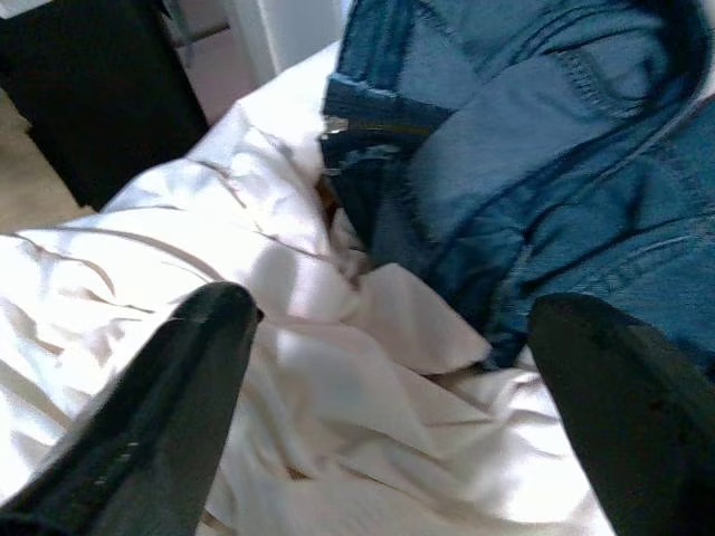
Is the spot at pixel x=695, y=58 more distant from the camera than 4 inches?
Yes
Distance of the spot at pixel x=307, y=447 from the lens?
5.6 inches
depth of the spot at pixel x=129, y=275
6.2 inches
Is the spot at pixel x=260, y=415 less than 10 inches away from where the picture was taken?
Yes
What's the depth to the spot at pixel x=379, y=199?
8.4 inches
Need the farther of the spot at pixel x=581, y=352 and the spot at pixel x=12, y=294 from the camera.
The spot at pixel x=12, y=294
